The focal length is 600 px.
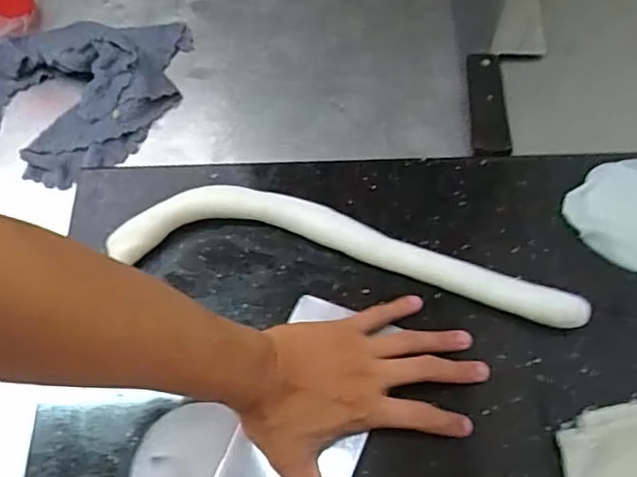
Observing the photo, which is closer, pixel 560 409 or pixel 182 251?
pixel 560 409

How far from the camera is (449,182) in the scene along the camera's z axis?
1.733 feet

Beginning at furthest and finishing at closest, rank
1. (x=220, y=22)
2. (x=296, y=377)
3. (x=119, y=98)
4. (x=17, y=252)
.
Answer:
(x=220, y=22), (x=119, y=98), (x=296, y=377), (x=17, y=252)

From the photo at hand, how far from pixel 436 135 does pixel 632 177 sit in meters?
0.171

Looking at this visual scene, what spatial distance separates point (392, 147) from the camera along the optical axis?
55.7cm

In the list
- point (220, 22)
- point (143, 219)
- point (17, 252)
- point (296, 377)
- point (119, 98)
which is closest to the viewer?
point (17, 252)

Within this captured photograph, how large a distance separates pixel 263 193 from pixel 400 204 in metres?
0.118

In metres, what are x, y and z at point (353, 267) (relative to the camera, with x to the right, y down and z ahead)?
(0.029, 0.024, 0.492)

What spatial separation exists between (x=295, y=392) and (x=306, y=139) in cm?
25.7

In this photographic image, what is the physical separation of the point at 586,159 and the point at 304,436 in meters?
0.349

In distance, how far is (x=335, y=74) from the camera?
0.609 metres

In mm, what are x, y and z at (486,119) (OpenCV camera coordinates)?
(157, -111, 565)

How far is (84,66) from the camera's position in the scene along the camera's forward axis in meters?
0.592

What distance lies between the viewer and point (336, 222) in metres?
0.496

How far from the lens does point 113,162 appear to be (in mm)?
559

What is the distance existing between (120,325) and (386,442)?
24.6cm

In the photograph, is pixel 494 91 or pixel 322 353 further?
pixel 494 91

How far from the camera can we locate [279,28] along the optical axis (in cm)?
64.0

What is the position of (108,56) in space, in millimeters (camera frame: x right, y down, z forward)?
(-204, -176, 579)

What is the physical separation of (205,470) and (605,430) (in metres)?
0.289

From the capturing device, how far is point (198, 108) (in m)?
0.596

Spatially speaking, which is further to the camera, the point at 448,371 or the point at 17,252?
the point at 448,371

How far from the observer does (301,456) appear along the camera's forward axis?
408 mm
